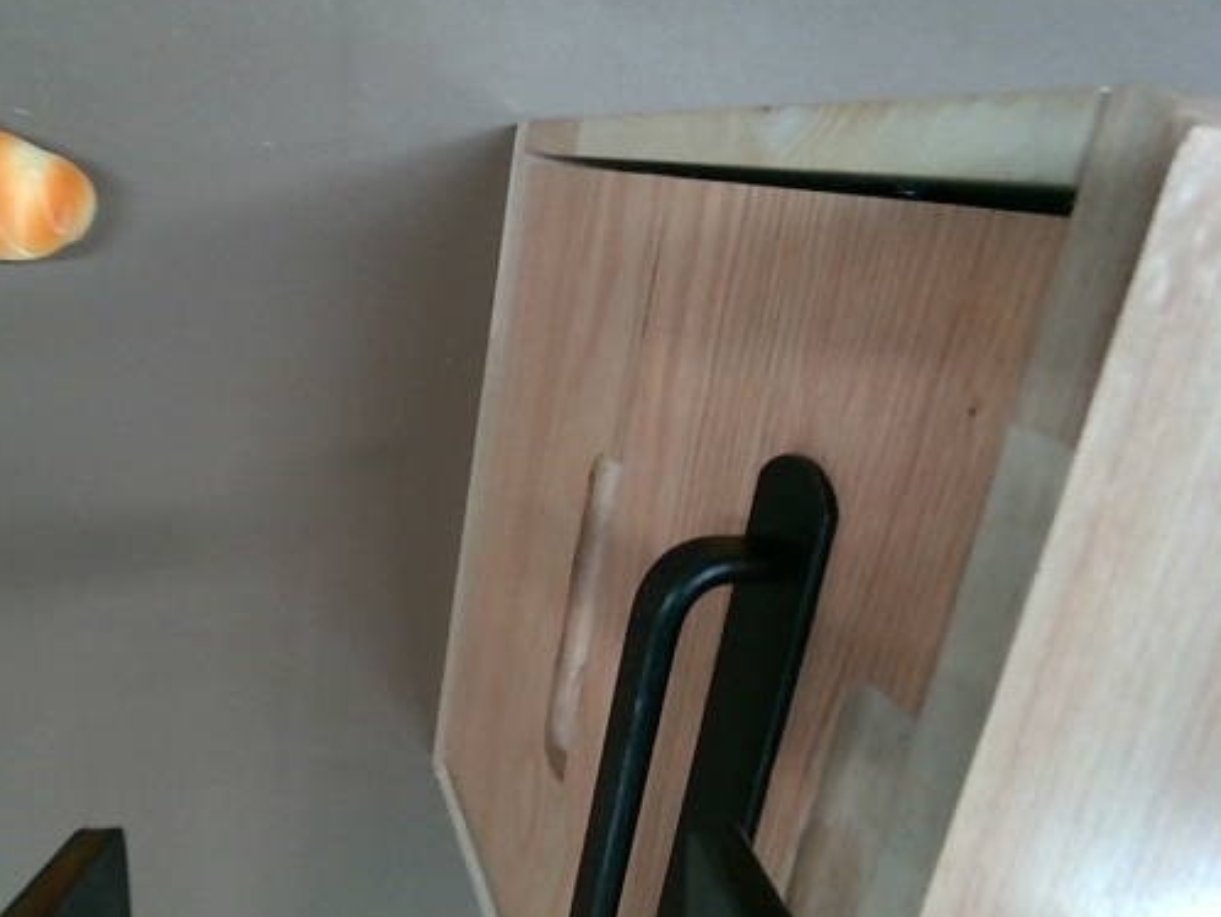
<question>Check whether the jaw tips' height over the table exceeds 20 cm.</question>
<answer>Yes</answer>
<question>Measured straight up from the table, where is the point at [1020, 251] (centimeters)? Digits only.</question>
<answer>30.2</answer>
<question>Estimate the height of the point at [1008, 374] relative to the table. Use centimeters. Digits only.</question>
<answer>30.7</answer>
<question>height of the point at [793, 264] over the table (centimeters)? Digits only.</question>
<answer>23.7</answer>
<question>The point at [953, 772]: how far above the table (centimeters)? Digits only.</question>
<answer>32.4</answer>
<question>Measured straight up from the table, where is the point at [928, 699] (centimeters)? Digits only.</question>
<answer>31.4</answer>
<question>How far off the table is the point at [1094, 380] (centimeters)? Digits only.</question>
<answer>32.6</answer>
